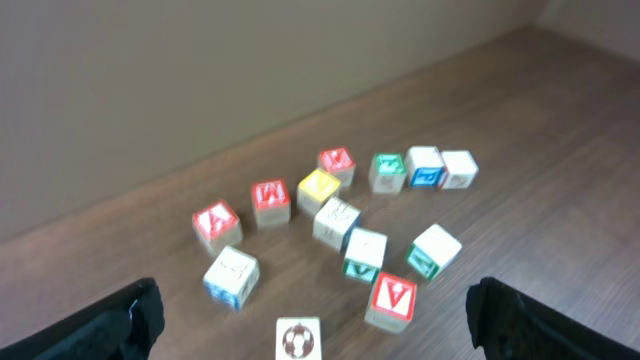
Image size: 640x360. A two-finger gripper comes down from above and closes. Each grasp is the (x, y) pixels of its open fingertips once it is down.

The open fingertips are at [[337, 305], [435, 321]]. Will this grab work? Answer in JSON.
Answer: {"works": true}

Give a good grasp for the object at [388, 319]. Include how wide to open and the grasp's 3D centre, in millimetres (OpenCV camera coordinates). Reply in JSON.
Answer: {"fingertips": [[344, 325], [425, 291]], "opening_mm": 74, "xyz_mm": [52, 100, 256]}

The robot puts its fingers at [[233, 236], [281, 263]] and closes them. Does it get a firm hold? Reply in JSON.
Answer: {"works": false, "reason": "misses"}

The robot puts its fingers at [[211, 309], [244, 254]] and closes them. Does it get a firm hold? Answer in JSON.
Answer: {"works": true}

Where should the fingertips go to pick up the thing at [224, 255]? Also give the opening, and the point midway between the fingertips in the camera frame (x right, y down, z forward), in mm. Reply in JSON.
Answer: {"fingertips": [[186, 299], [280, 268]], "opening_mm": 76, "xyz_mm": [-70, 83, 262]}

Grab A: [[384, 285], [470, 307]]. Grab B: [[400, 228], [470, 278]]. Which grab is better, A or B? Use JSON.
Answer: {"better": "B", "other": "misses"}

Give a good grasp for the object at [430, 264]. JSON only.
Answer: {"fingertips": [[389, 250], [468, 269]]}

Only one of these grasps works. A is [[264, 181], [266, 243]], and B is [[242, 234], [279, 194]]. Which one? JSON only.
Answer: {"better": "A", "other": "blocked"}

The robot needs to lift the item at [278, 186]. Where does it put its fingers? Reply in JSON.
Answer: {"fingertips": [[233, 199], [305, 230]]}

